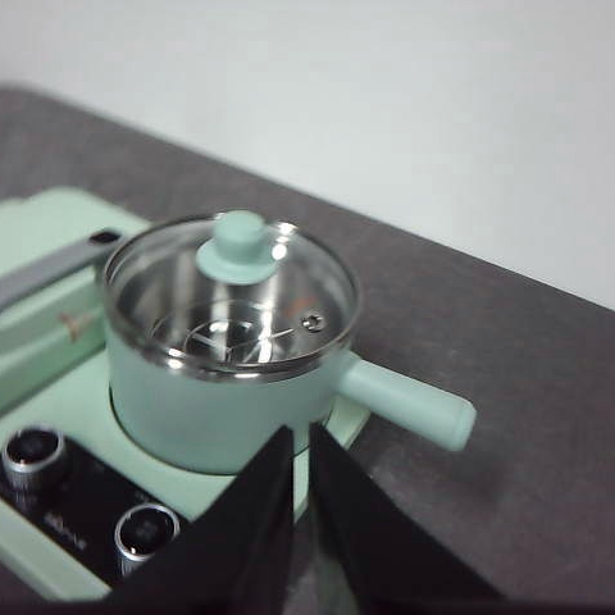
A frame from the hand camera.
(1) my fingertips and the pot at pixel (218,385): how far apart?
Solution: Around 0.188 m.
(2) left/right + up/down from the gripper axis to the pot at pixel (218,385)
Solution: Left by 0.043 m, then down by 0.078 m.
